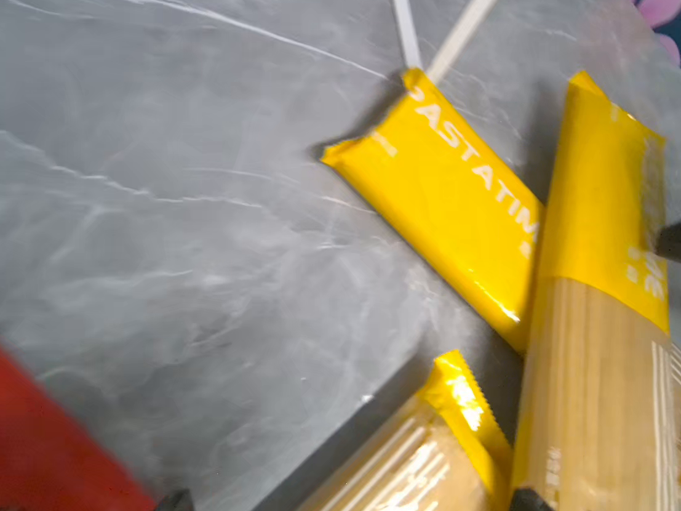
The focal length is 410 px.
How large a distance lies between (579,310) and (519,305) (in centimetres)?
2.9

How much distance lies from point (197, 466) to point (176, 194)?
117 millimetres

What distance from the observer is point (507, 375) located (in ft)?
0.754

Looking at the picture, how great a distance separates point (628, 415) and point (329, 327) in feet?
0.490

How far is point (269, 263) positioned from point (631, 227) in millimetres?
209

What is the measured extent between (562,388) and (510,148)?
0.551 ft

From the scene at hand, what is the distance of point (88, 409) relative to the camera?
0.165 m

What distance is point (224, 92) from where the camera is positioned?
0.233m

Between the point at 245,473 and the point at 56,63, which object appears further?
the point at 56,63

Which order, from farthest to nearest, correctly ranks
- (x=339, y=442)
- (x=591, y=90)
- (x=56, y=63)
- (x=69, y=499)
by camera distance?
1. (x=591, y=90)
2. (x=56, y=63)
3. (x=339, y=442)
4. (x=69, y=499)

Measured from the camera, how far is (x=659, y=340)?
0.214 meters

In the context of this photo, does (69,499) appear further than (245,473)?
No

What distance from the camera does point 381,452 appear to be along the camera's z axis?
0.169 metres

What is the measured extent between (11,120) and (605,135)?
323 mm

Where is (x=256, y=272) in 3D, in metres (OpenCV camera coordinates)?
(-0.041, 0.009, 0.204)

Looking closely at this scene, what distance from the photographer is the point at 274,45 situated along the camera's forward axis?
0.255 meters

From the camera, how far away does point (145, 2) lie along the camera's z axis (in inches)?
9.37

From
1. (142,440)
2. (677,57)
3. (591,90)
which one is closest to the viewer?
(142,440)

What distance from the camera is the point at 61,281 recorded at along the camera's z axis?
178 mm

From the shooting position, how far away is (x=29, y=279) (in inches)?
6.87

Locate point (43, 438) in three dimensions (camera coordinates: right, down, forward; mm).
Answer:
(-97, 57, 137)

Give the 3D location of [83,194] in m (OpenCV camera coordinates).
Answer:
(-0.115, -0.025, 0.193)

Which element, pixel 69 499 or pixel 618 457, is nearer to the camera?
pixel 69 499
